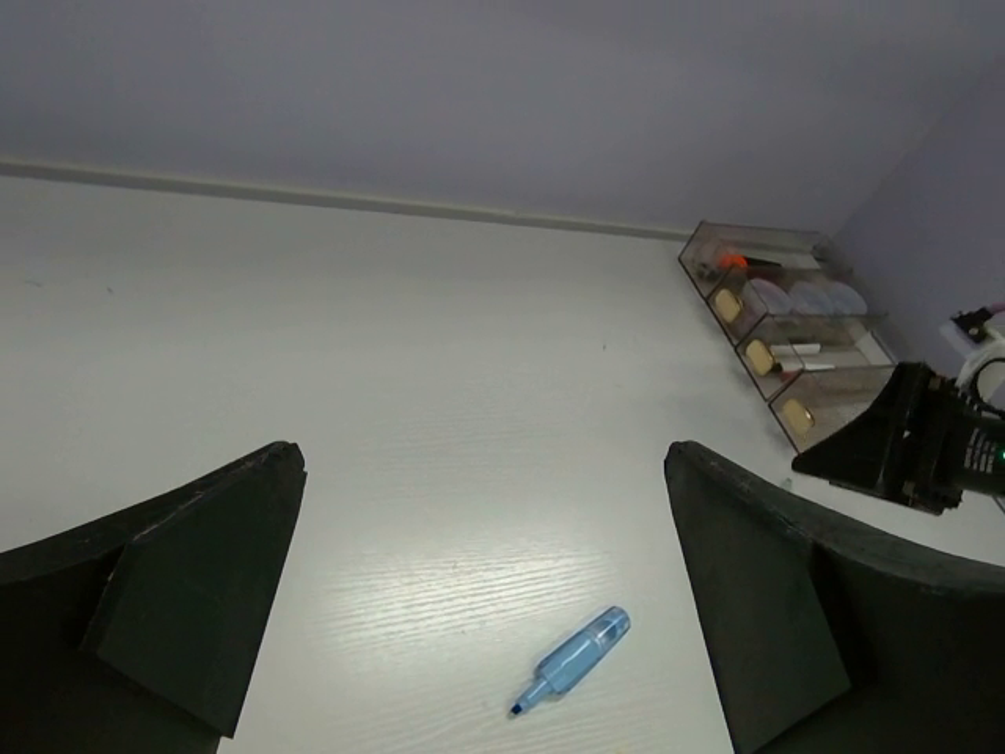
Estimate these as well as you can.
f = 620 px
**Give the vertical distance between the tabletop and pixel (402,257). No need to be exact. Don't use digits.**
Zero centimetres.

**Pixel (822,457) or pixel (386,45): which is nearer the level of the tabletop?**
Pixel (822,457).

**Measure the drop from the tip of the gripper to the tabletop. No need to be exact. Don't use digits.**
Thirty-one centimetres.

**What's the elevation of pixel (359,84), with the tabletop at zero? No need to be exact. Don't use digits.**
Eleven centimetres.

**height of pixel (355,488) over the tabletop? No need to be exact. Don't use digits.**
Zero centimetres.

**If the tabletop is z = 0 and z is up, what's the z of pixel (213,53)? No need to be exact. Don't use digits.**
Twelve centimetres.

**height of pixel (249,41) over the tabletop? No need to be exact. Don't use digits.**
Thirteen centimetres.

